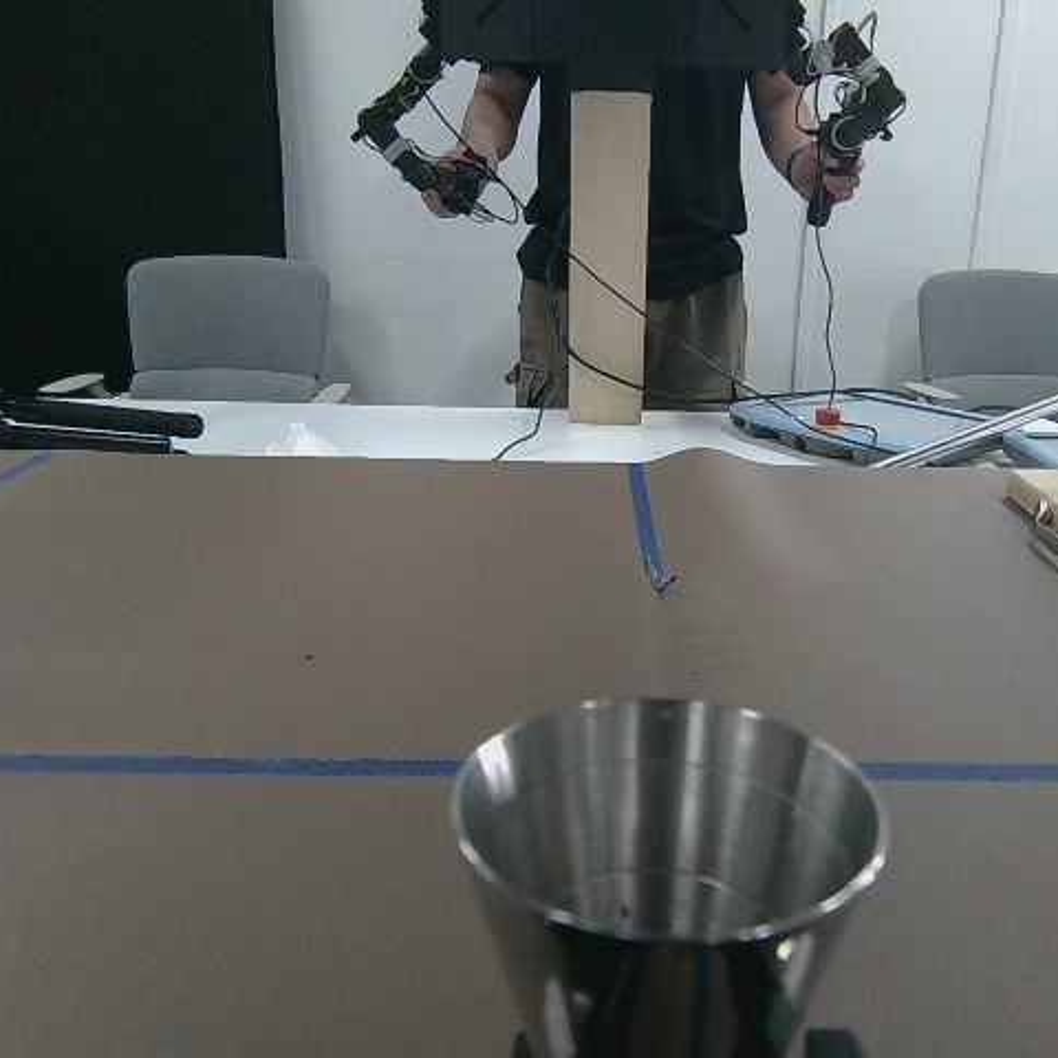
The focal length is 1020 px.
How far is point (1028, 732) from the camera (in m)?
0.369
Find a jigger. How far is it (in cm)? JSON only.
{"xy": [671, 858], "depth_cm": 13.9}
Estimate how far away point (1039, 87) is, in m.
2.441
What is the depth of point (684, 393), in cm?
168.4
